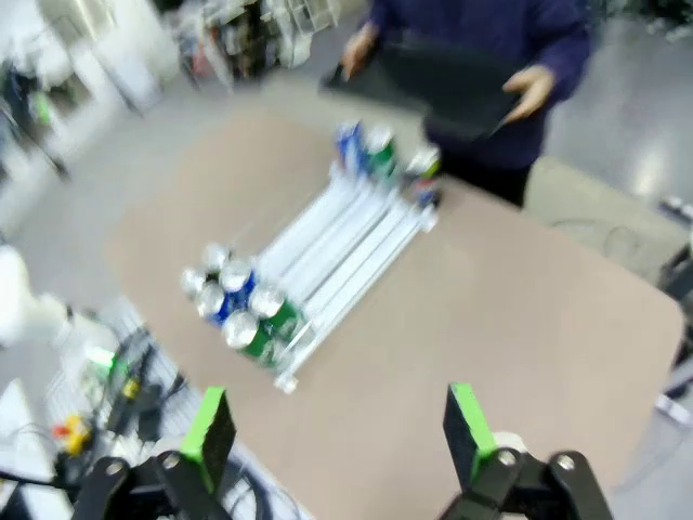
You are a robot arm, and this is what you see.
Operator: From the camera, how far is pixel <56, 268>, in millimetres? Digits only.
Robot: 2361
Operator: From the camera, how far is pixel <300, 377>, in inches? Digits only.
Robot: 23.5
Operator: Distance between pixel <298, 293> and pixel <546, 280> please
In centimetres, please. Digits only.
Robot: 41.0
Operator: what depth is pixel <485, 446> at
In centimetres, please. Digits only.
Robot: 9.2
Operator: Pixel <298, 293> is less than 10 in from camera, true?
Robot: No.
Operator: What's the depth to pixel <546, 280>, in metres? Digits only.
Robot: 0.567
